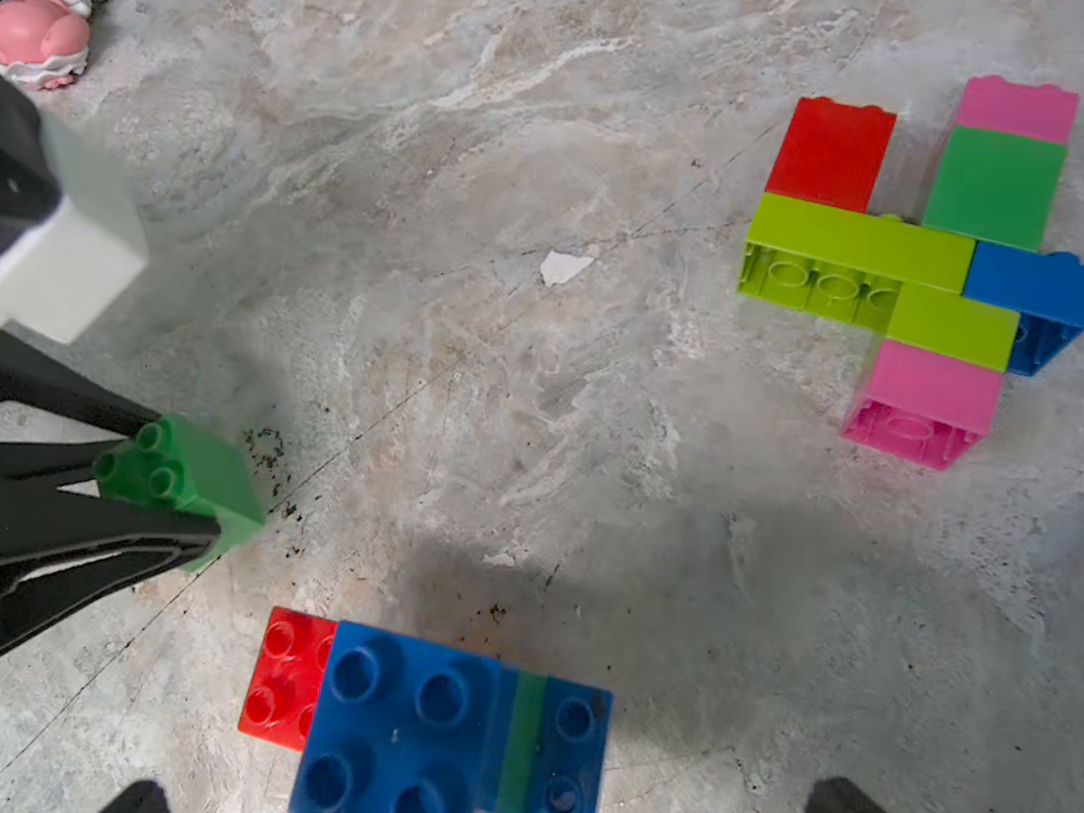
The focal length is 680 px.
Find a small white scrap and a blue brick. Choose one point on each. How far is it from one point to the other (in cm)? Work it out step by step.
Small white scrap: pixel (557, 271), depth ≈ 27.9 cm
Blue brick: pixel (1030, 283), depth ≈ 20.6 cm
Gap across the image ≈ 13.6 cm
Depth gap = 27.9 − 20.6 = 7.3 cm
Straight-line distance = √(gap across the image² + depth gap²) = √(13.6² + 7.3²) = 15.4 cm
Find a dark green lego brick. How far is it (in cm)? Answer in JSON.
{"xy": [997, 179], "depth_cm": 21.9}
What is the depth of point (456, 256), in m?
0.291
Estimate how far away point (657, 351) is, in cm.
25.7
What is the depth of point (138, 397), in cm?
30.0
